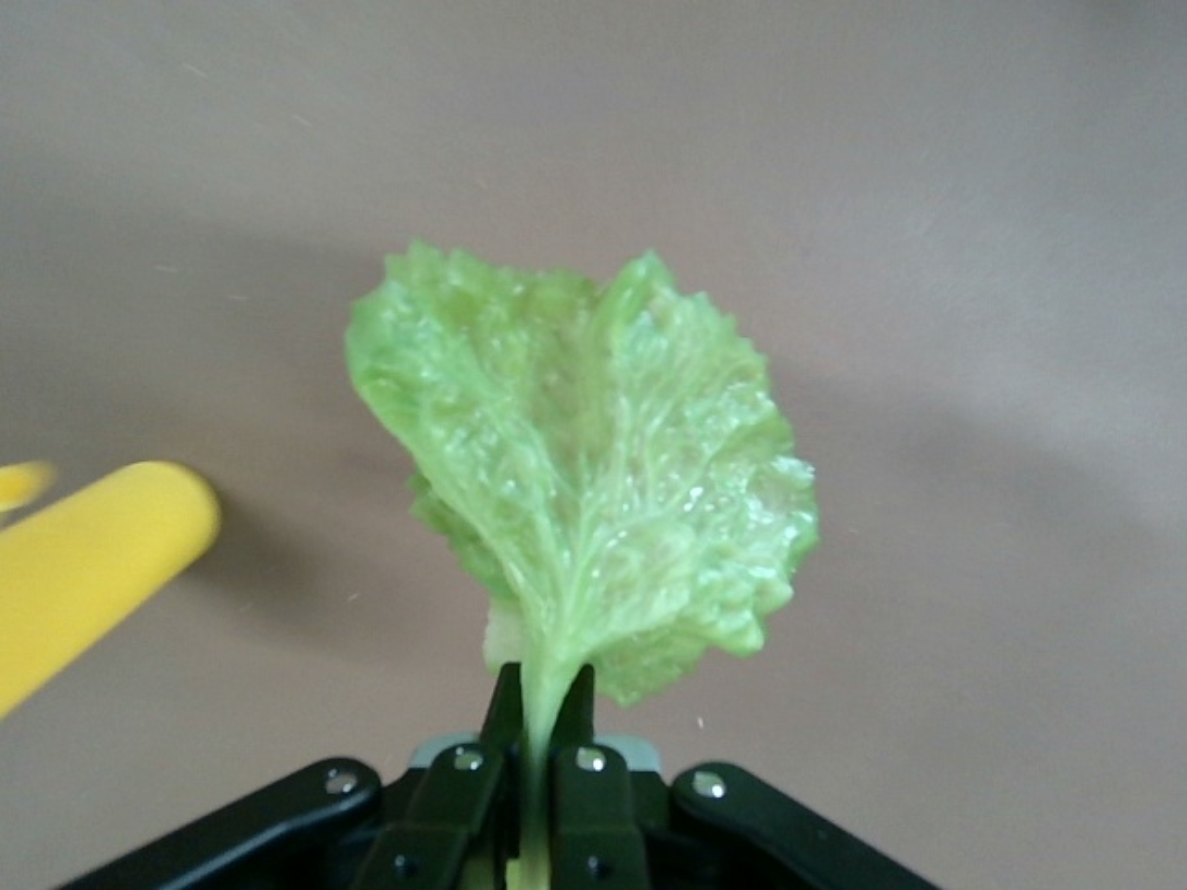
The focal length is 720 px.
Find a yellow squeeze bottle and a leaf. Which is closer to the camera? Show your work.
Yellow squeeze bottle: pixel (82, 568), depth ≈ 23.3 cm
Leaf: pixel (596, 484), depth ≈ 14.1 cm
Depths: 14.1 < 23.3
Answer: leaf
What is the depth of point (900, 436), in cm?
30.1
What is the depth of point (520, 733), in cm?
13.2
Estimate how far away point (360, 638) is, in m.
0.325
